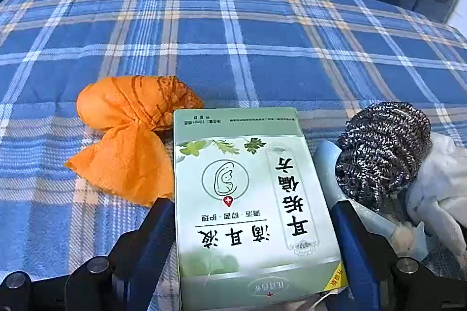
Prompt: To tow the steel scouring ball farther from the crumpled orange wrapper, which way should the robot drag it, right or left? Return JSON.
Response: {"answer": "right"}

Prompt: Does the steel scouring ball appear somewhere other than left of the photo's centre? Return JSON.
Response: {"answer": "yes"}

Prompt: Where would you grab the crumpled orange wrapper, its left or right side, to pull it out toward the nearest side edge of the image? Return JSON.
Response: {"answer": "left"}

